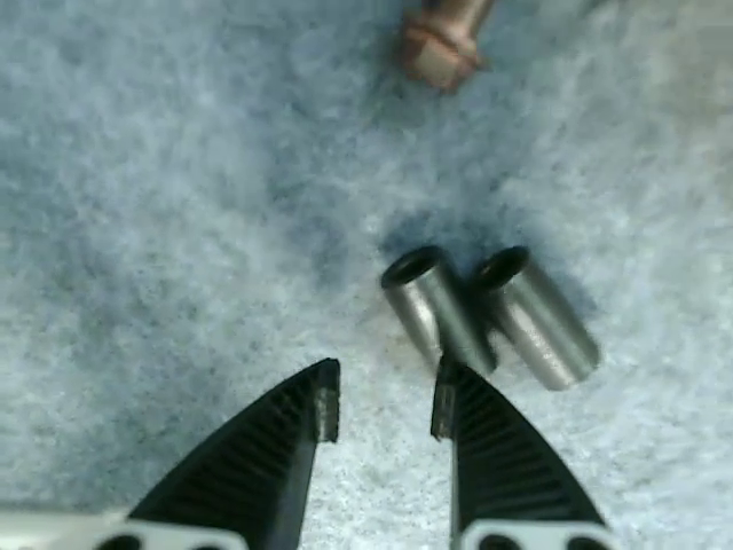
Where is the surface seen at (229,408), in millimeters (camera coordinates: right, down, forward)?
(-44, 39, 151)

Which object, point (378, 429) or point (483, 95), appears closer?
point (483, 95)

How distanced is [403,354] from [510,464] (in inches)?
2.19

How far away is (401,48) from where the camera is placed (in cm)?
11.1

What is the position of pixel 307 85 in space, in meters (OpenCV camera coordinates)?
(-0.016, -0.042, 0.114)

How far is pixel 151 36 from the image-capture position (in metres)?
0.11

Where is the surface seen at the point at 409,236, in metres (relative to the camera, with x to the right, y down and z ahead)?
(0.007, -0.010, 0.129)

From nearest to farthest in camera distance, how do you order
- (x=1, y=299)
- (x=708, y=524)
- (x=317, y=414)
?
(x=317, y=414), (x=1, y=299), (x=708, y=524)

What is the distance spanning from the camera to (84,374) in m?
0.15

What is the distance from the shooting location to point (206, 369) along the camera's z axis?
0.479 feet

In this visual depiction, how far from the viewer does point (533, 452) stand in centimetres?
9.4

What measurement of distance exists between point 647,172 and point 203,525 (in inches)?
4.58

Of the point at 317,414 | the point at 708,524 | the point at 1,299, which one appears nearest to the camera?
the point at 317,414

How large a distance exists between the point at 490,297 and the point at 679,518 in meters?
0.11

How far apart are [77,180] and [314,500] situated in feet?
0.38

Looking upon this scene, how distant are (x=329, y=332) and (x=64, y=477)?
10.1cm

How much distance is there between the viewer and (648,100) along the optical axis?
0.11 metres

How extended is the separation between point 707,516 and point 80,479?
201mm

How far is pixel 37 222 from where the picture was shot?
129 mm

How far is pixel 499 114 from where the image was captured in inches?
4.57

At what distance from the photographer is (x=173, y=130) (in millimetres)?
119

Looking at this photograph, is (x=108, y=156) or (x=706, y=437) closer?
(x=108, y=156)
